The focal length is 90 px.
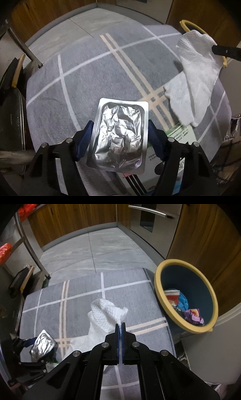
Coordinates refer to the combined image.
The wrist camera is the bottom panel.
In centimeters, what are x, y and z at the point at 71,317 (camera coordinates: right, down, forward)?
(-12.5, 3.4, 21.3)

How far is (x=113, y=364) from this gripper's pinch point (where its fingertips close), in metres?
0.065

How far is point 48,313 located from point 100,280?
19.0 centimetres

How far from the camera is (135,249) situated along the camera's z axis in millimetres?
709

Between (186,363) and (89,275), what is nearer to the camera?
(89,275)

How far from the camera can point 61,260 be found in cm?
68.9

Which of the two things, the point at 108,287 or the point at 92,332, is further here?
the point at 108,287

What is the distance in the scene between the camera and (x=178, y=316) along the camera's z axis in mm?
172

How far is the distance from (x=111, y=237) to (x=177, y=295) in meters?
0.924

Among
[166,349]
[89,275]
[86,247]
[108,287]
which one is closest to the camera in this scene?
[166,349]

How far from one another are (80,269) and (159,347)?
26.45 inches

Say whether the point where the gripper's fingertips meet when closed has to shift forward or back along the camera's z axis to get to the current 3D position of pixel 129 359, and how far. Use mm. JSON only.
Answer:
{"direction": "back", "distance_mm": 64}

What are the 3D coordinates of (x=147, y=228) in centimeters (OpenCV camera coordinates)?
(19.8, -55.1, 49.5)

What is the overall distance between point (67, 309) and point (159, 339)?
241 mm

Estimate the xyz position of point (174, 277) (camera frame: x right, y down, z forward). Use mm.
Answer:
(218, -105, 316)

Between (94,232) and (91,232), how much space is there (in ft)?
0.156

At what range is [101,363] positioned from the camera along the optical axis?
0.058 metres

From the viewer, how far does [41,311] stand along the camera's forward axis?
8.57 inches

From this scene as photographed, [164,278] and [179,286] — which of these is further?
[179,286]

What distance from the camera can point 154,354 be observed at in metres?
0.070

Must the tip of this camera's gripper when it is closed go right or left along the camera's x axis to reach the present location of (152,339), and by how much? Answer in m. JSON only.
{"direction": "right", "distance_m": 0.069}

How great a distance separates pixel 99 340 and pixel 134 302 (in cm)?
12.1

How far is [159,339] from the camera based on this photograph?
18.3 cm

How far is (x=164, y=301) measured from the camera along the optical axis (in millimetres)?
188

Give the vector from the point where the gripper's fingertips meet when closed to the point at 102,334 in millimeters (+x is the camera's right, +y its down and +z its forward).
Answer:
(-33, 19, 30)

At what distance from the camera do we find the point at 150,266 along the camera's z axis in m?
0.608

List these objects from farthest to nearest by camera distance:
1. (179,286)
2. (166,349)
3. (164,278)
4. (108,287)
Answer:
(179,286) → (164,278) → (108,287) → (166,349)
